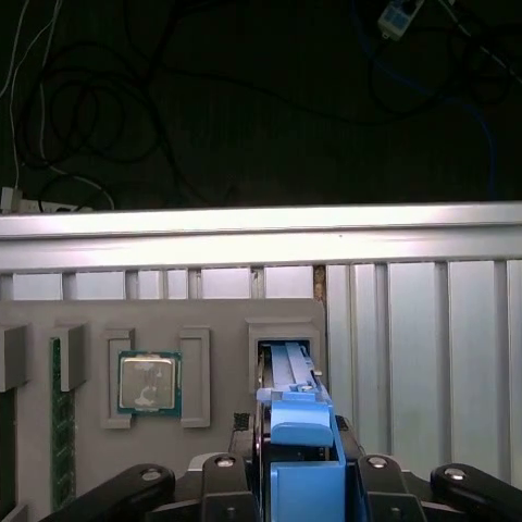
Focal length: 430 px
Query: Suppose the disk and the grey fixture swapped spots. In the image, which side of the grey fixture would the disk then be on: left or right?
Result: left
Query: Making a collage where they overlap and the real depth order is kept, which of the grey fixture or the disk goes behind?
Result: the grey fixture
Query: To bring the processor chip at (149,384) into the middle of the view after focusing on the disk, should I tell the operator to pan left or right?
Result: left
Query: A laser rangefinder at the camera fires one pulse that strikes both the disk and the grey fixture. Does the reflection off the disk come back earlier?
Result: yes
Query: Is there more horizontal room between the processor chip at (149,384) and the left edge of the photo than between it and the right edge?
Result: no
